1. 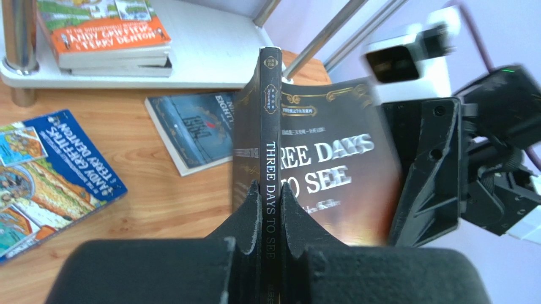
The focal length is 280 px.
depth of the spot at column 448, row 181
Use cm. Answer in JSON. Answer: {"estimate_cm": 19.3}
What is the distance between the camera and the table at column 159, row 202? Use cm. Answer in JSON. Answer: {"estimate_cm": 39.6}
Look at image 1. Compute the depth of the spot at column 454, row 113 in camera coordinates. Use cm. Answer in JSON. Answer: {"estimate_cm": 18.6}
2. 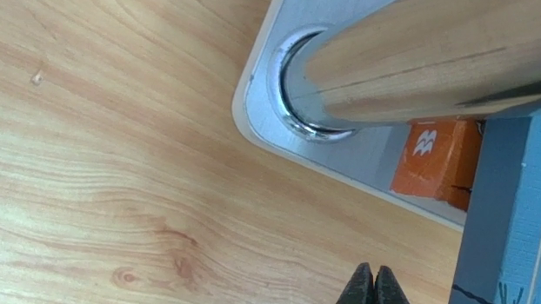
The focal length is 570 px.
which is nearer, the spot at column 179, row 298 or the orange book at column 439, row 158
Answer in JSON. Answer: {"estimate": "orange book at column 439, row 158"}
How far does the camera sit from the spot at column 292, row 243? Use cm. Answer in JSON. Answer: {"estimate_cm": 22.0}
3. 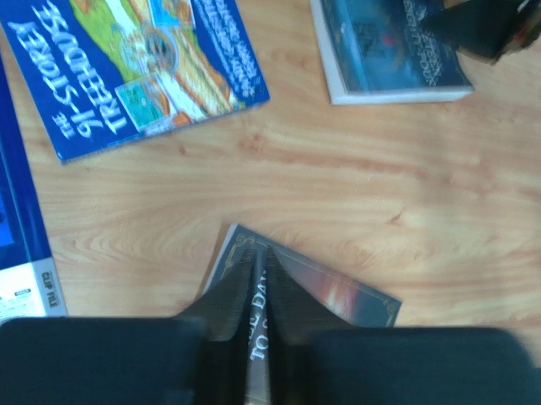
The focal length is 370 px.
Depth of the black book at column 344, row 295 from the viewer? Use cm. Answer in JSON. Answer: {"estimate_cm": 39.0}
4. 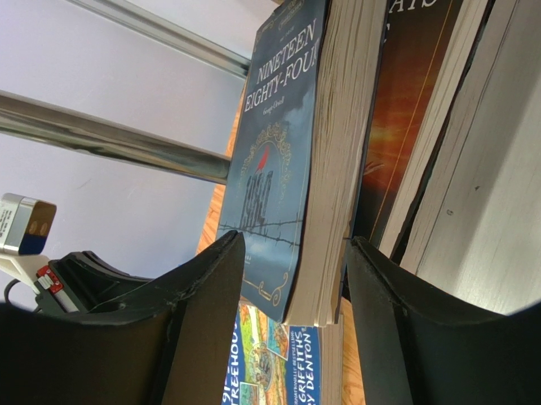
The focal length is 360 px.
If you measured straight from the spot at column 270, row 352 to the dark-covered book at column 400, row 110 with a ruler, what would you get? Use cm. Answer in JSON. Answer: {"estimate_cm": 29.0}
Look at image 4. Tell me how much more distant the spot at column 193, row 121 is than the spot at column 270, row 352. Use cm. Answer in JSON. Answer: {"estimate_cm": 28.7}
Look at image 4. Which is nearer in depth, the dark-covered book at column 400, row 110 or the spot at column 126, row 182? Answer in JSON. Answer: {"estimate": "dark-covered book at column 400, row 110"}
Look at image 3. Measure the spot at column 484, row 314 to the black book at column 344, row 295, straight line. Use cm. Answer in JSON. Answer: {"estimate_cm": 23.3}
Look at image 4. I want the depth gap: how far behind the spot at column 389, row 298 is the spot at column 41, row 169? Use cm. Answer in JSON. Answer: {"estimate_cm": 49.6}
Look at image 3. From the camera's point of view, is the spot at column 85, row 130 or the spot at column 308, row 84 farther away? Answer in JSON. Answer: {"estimate": "spot at column 308, row 84"}
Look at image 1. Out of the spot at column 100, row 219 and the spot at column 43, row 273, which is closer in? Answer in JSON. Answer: {"estimate": "spot at column 43, row 273"}
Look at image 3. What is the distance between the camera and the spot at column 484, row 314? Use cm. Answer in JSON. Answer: {"estimate_cm": 48.7}
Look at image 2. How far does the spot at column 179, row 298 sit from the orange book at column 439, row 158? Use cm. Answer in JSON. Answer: {"estimate_cm": 12.1}
